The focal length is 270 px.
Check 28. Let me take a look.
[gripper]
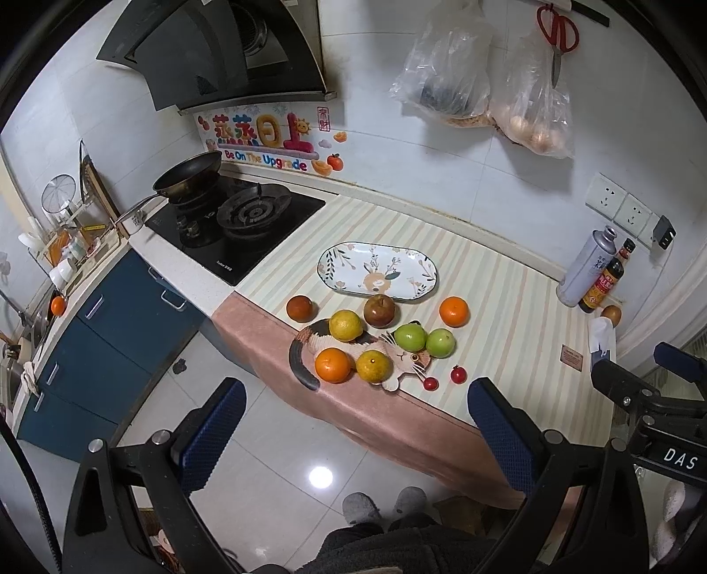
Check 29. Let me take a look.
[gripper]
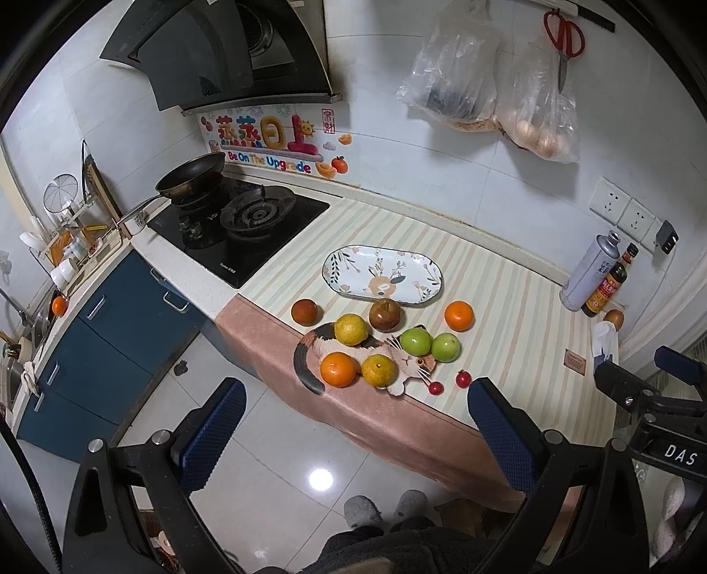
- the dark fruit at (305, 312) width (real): 0.063 m.
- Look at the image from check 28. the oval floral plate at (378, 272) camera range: 0.641 m.
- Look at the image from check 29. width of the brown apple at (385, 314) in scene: 0.065 m.
